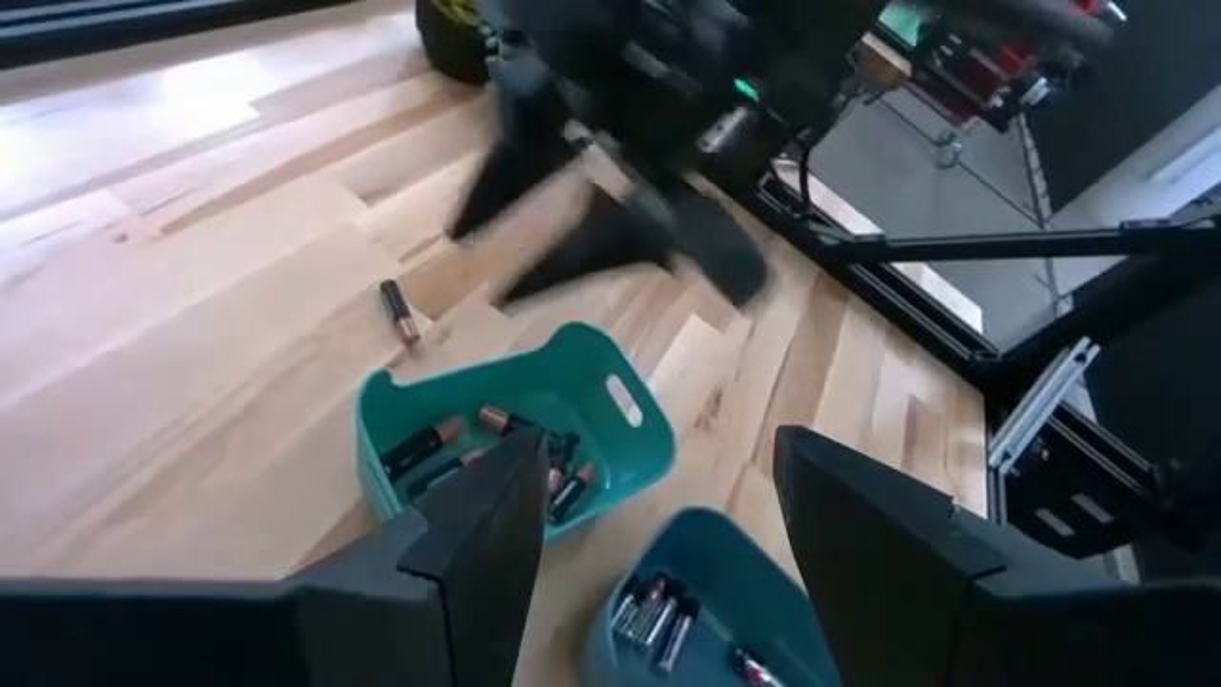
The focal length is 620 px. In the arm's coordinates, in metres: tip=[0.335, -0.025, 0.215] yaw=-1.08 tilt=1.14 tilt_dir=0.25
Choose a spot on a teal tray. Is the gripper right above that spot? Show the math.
Teal tray: at (569, 384)
Spot straight below the gripper: below the image
Offset right in the image: about 0.056 m
Offset up in the image: about 0.177 m
Image right, in the arm's axes = (cos(yaw), sin(yaw)) = (cos(-1.08), sin(-1.08)) = (0.471, -0.882)
Image up, in the arm's axes = (-sin(yaw), cos(yaw)) = (0.882, 0.471)
Move = offset right * image right + offset up * image up = 0.056 * (0.471, -0.882) + 0.177 * (0.882, 0.471) = (0.182, 0.034) m
Target = tip + move = (0.335, -0.025) + (0.182, 0.034) = (0.517, 0.009) m
Distance to move = sqrt(0.182^2 + 0.034^2) = 0.185 m
Lined up (within 0.02 m)? 0.185 >= 0.02, so no
